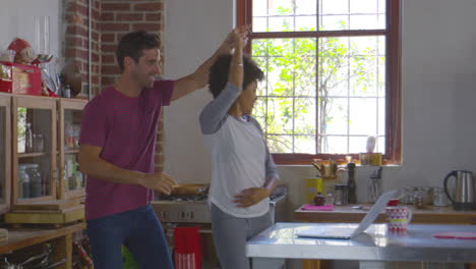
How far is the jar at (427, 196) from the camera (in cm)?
477.0
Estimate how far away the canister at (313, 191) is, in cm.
488.3
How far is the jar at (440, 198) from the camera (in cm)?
469.1
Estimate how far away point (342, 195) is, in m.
4.855
